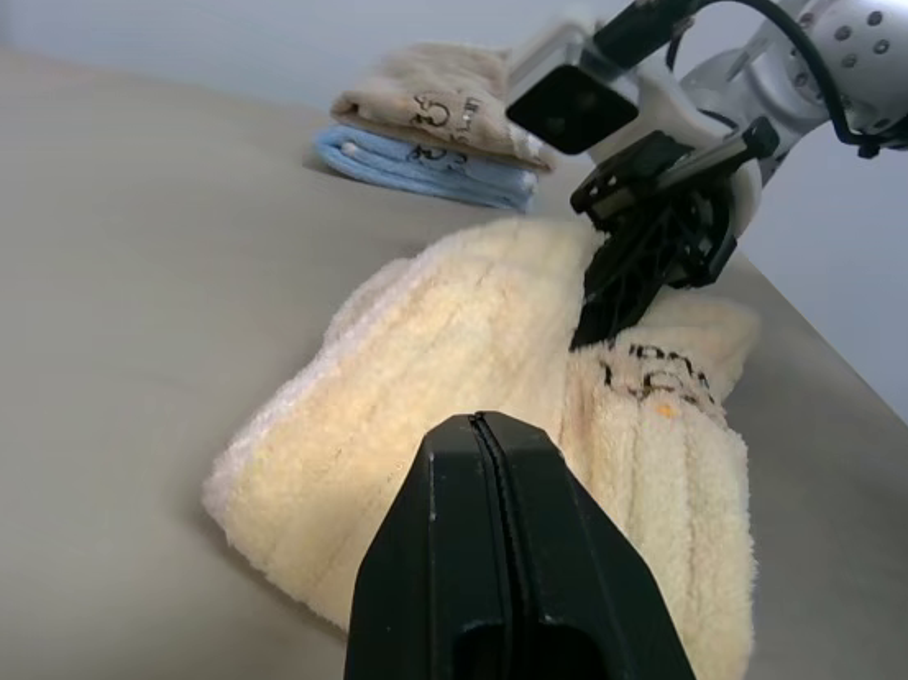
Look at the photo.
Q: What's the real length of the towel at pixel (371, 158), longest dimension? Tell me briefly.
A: Roughly 6.0 inches.
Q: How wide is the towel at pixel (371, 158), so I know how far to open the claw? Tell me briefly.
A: Around 1.1 inches, I'd say.
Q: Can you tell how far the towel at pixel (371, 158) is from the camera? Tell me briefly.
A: 17.4 inches, roughly.
